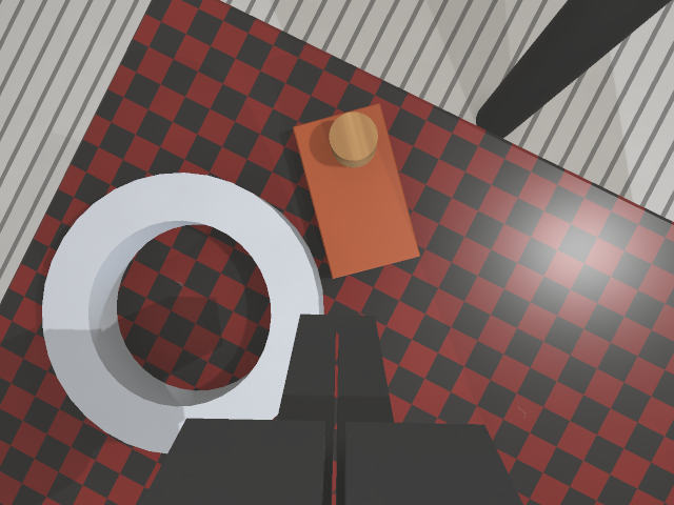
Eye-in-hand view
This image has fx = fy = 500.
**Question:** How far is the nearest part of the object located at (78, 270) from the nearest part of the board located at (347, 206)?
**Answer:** about 0.6 cm

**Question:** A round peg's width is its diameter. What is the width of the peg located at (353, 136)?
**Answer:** about 1.9 cm

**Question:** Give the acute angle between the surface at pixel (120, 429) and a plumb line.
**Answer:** about 90°

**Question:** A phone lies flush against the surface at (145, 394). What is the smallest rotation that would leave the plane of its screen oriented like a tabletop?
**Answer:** about 89°

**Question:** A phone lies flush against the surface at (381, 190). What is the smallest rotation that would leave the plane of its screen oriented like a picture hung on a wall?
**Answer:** about 90°

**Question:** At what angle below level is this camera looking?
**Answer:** about 87°

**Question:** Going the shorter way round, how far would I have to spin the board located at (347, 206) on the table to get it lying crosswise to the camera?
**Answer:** about 75°

